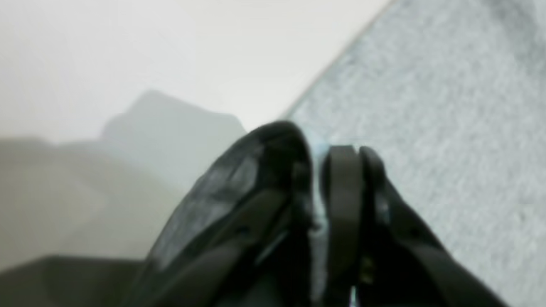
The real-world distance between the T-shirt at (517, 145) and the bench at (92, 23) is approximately 0.22 metres.
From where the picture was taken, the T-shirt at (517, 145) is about 0.21 metres away.
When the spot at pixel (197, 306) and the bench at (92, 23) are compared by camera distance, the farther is the bench at (92, 23).
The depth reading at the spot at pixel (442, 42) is 0.19 metres.
